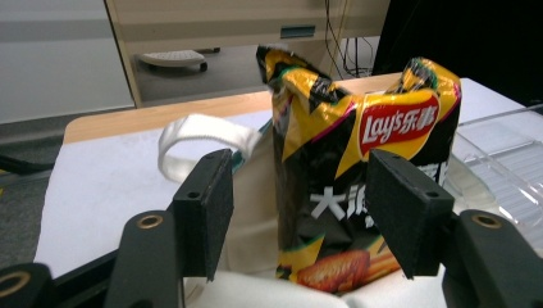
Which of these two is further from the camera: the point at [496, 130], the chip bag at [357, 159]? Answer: point at [496, 130]
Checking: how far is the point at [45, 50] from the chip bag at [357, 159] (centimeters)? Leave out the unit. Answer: 140.9
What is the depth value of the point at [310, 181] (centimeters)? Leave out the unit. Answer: 16.4
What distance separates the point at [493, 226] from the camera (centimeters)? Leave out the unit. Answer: 6.1
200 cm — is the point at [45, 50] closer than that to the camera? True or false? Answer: True.
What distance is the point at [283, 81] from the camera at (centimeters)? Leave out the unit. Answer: 15.4
